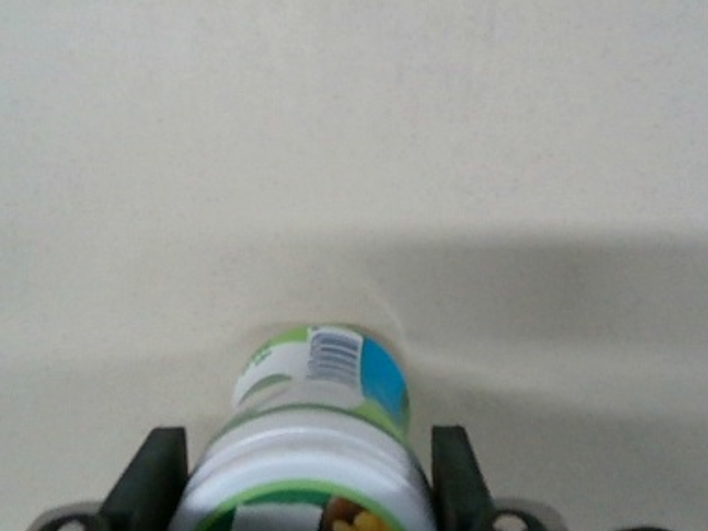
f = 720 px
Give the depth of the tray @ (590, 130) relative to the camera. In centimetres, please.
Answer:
About 20.3 centimetres.
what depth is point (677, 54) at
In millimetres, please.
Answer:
About 198 millimetres from the camera.
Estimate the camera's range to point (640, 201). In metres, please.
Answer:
I'd estimate 0.206 metres.
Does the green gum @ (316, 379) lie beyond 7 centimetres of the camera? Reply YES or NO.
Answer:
YES.
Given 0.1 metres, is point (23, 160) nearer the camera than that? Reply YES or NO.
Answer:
NO.
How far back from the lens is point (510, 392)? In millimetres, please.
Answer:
219 millimetres.
